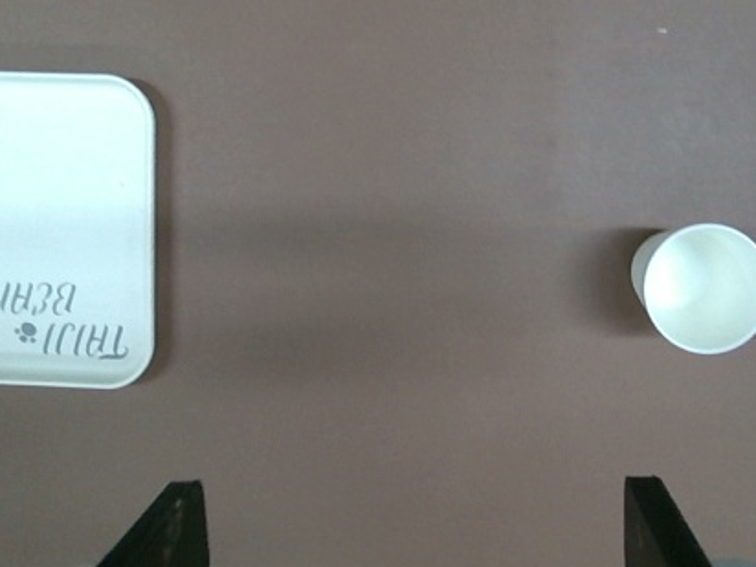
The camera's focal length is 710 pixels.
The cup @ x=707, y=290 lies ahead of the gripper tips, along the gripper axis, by 32.0 cm.
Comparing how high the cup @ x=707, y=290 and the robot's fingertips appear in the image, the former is higher.
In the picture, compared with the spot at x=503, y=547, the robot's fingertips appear higher.
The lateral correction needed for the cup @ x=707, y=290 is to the right.
